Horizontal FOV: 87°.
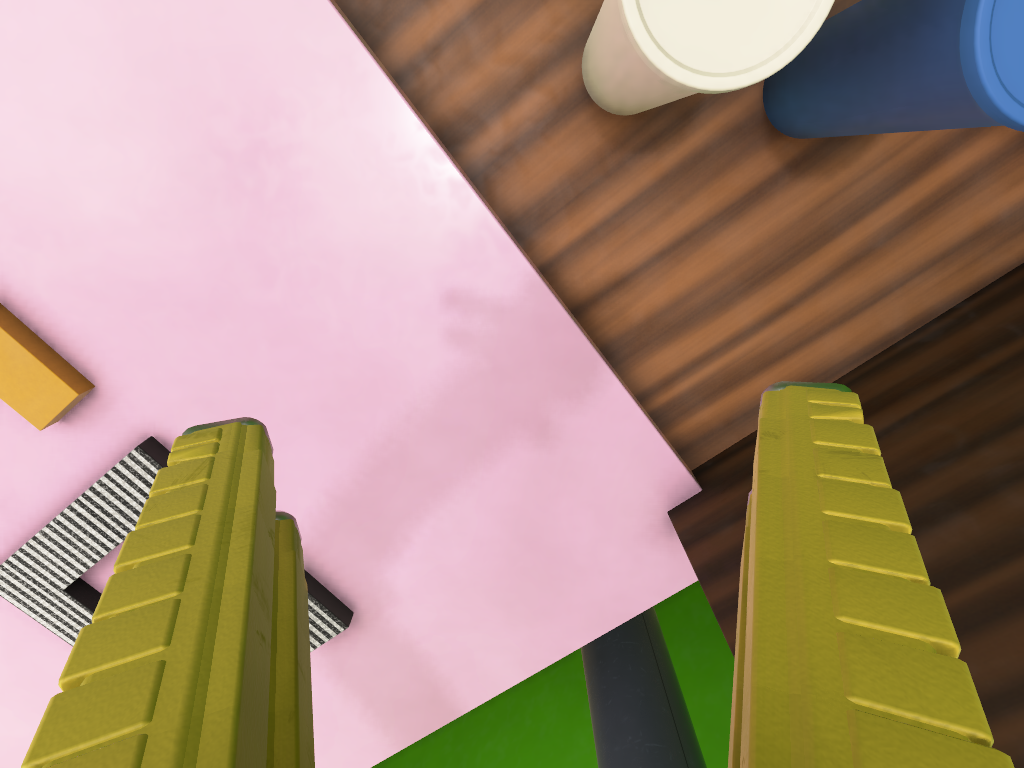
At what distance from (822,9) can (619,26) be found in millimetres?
84

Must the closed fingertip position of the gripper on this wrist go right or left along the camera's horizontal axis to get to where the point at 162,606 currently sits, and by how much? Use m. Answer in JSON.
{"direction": "left", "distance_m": 0.052}

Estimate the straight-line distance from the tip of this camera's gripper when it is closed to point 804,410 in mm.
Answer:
71

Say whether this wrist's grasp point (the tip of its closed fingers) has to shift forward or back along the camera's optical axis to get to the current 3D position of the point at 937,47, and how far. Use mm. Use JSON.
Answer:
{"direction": "forward", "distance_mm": 94}

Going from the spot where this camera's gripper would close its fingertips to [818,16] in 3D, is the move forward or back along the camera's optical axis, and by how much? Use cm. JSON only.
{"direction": "forward", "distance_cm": 7.5}

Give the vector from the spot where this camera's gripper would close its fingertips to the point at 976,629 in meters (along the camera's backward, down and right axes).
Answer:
(-0.138, 0.106, 0.244)

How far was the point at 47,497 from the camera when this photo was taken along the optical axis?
507 mm

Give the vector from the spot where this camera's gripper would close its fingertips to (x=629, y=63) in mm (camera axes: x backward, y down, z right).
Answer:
(-123, -183, 58)

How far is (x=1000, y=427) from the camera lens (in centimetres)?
36.1

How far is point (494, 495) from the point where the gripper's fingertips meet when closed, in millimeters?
371

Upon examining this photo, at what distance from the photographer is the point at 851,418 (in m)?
0.111

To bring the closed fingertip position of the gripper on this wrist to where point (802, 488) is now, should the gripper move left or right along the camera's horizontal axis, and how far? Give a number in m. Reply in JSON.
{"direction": "right", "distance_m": 0.050}

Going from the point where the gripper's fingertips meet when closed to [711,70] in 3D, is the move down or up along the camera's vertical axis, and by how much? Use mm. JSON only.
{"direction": "up", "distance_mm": 156}

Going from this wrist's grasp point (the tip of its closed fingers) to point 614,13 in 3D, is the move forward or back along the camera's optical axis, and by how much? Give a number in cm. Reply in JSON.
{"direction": "forward", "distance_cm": 11.0}

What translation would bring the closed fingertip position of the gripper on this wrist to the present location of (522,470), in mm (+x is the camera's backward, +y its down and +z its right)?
(-352, 57, 9)

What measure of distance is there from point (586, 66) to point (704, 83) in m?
0.182

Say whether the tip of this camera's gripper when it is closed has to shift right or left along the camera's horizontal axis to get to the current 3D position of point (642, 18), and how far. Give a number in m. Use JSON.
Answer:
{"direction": "right", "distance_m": 0.053}

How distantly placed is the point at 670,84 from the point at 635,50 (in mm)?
34

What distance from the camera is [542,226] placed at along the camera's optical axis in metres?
0.452

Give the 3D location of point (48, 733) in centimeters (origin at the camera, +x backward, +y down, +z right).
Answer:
(-6.3, 4.1, -5.4)
